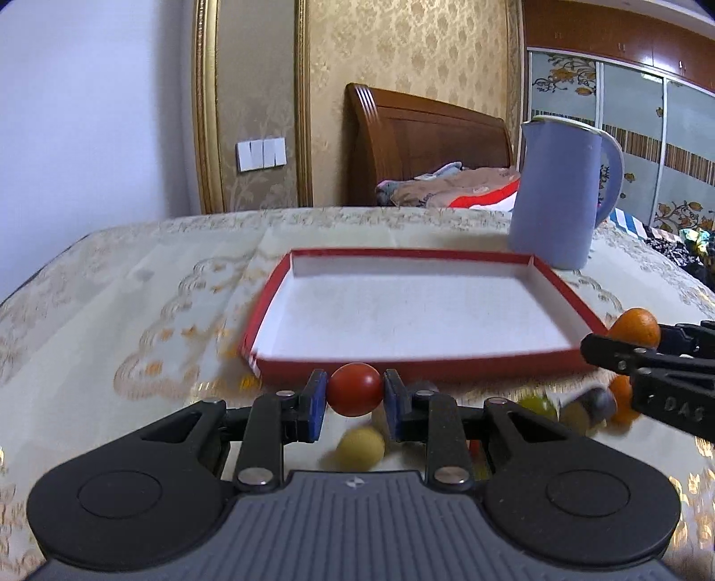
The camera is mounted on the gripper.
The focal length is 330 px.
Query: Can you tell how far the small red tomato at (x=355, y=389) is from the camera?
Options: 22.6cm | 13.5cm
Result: 13.5cm
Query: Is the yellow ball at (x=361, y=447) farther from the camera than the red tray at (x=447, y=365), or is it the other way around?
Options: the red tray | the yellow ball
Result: the red tray
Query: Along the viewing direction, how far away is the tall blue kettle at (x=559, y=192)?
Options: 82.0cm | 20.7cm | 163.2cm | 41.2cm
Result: 41.2cm
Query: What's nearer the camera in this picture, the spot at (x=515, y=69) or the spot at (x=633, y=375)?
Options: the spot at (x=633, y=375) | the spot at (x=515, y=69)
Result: the spot at (x=633, y=375)
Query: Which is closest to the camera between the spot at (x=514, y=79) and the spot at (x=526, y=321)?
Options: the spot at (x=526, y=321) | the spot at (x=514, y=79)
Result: the spot at (x=526, y=321)
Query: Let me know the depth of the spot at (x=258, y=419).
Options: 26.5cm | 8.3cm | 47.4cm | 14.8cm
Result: 8.3cm
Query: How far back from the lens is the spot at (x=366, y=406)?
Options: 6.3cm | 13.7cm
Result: 13.7cm
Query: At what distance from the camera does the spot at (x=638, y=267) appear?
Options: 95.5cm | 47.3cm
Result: 47.3cm
